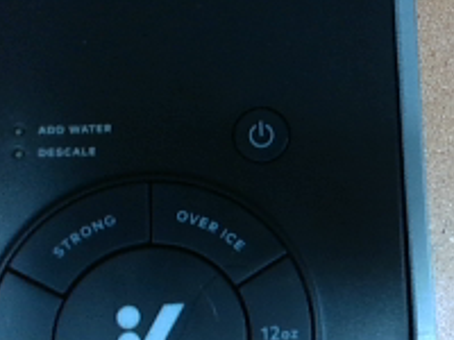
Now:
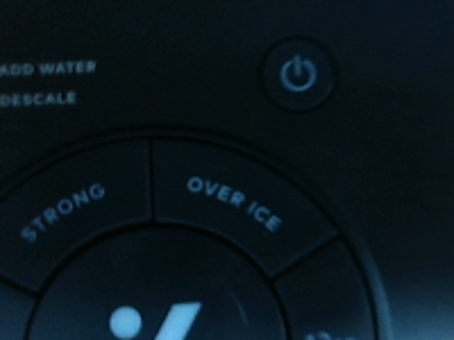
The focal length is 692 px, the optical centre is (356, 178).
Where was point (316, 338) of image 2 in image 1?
[269, 330]
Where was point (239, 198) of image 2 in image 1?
[214, 226]
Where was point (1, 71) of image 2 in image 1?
[40, 130]
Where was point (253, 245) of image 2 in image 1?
[223, 261]
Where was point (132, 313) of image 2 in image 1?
[133, 310]
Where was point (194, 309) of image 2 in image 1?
[179, 307]
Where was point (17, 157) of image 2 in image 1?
[51, 194]
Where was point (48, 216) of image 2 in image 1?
[73, 238]
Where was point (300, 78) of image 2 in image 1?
[263, 138]
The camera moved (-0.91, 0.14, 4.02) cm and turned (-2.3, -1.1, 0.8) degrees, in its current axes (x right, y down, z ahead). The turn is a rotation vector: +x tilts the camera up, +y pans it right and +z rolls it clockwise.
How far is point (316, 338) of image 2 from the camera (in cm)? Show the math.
In image 1: (269, 330)
Lens distortion: small
Without the rotation = (269, 330) rotated by (2.3, 1.1, -0.8) degrees = (285, 302)
Disparity in y = 302 - 338 = -36 px
Pixels from centre = 302 - 178 = 124 px
Depth = (focal length × move down - pixels from centre × move ahead) / disparity = (692 × 0.14 - 124 × 4.02) / (-36) = (96.88 - 498.48) / (-36) = -401.6 / (-36) = 11.2 cm
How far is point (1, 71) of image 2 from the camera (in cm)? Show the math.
In image 1: (40, 130)
Lens distortion: small
Without the rotation = (40, 130) rotated by (2.3, 1.1, -0.8) degrees = (54, 107)
Disparity in x = 54 - 1 = 53 px
Pixels from centre = 54 - 356 = -302 px
Depth = (focal length × move right - pixels from centre × move ahead) / disparity = (692 × (-0.91) - (-302) × 4.02) / 53 = (-629.72 - (-1214.04)) / 53 = 584.32 / 53 = 11.0 cm
